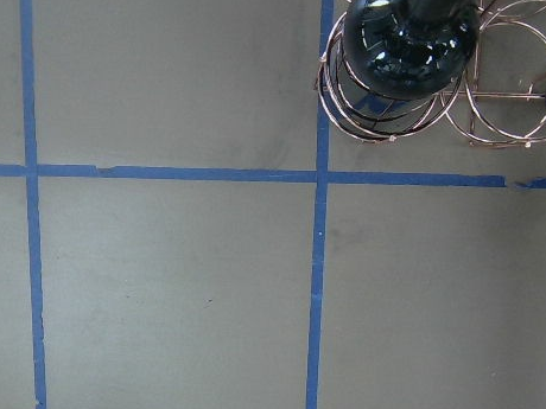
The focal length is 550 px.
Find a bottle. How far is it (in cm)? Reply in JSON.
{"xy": [410, 36], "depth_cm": 26.7}
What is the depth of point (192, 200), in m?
0.46
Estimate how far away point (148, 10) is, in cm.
43.8
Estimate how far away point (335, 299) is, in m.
0.48
